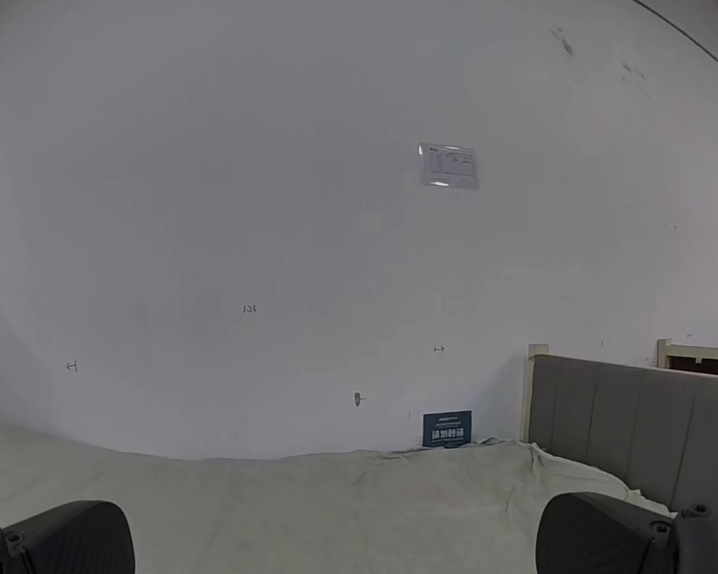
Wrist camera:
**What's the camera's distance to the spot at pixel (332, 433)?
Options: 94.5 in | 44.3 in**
44.3 in

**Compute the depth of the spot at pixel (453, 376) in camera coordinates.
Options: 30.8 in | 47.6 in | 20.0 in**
47.6 in

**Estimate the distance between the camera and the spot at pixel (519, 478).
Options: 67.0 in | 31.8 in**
31.8 in

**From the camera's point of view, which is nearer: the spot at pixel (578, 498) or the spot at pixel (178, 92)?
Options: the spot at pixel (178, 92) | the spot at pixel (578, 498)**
the spot at pixel (578, 498)

